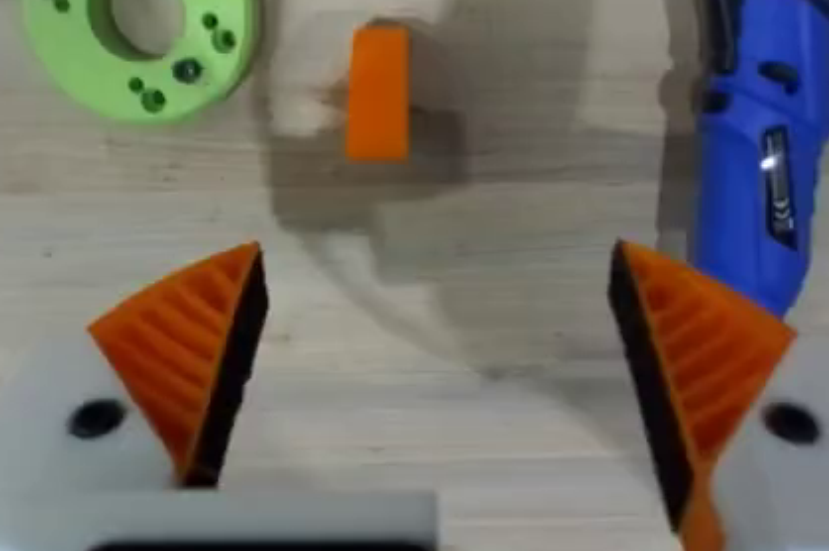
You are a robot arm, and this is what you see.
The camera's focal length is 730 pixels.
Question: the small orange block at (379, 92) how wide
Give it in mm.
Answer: Approximately 20 mm.

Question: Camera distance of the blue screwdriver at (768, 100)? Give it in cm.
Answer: Depth: 27.7 cm.

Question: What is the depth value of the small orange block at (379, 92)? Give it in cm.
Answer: Roughly 24.0 cm from the viewpoint.

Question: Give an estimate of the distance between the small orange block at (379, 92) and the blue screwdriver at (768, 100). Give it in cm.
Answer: About 15.1 cm.

